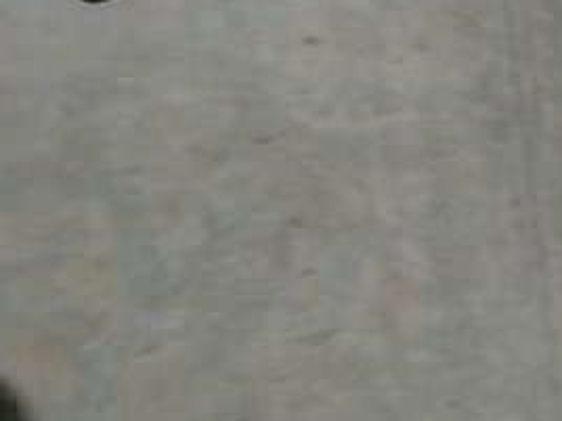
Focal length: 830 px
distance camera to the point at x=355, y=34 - 50 centimeters
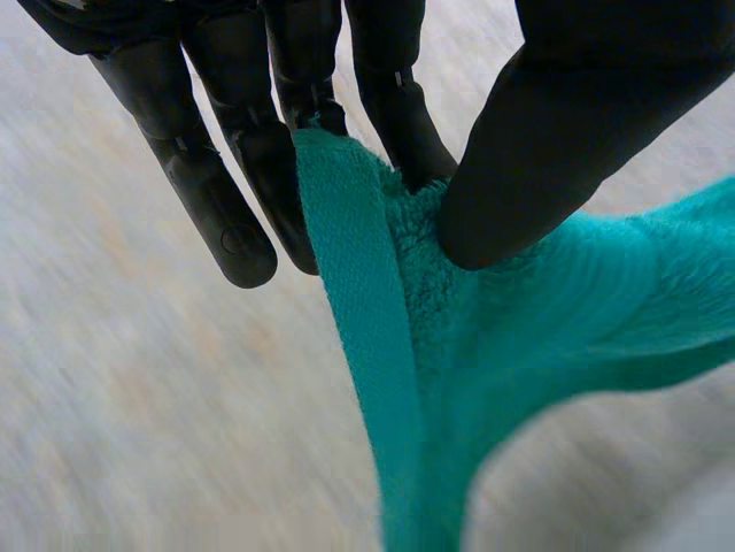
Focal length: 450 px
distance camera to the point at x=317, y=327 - 53 centimeters
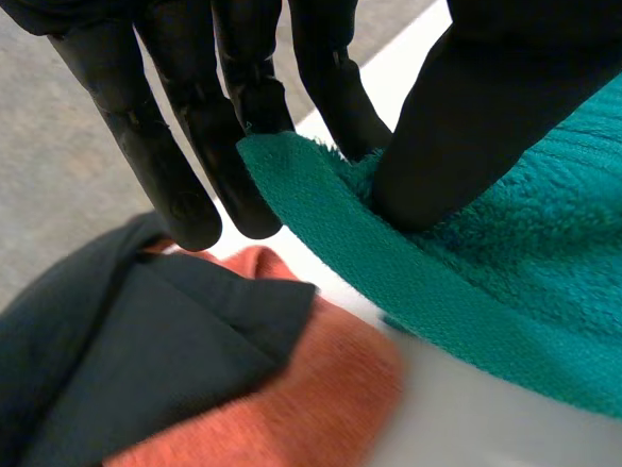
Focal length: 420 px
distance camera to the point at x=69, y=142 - 52 centimeters
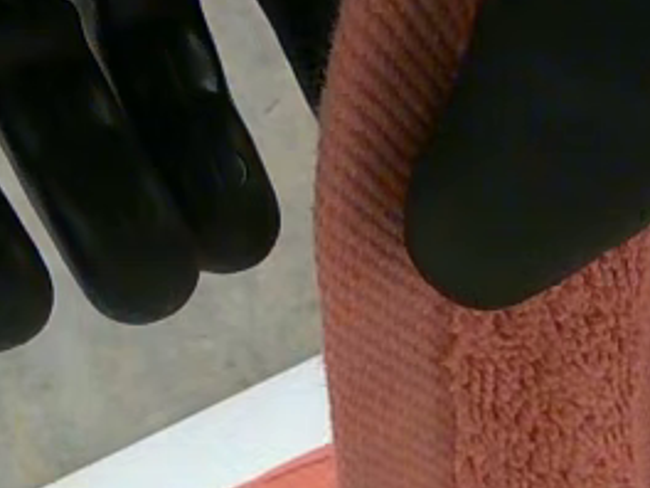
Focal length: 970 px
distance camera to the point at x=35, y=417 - 58 centimeters
